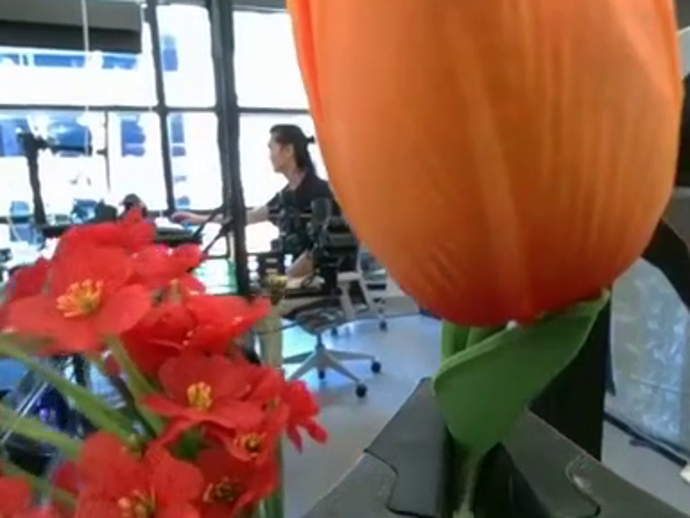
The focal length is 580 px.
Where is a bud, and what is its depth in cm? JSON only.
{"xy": [490, 142], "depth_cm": 6.3}
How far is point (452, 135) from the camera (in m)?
0.063
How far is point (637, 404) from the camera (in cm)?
263.2
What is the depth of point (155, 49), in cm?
335.2
